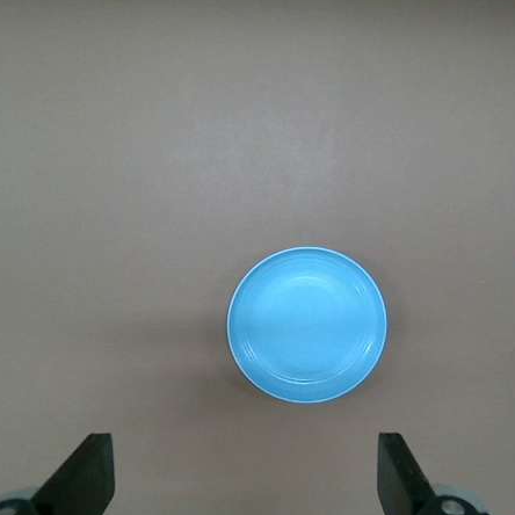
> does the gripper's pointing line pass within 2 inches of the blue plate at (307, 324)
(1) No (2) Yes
(1) No
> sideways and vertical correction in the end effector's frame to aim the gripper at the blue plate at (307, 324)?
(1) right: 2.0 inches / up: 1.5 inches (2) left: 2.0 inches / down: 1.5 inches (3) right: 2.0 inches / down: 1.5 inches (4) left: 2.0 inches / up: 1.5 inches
(3) right: 2.0 inches / down: 1.5 inches
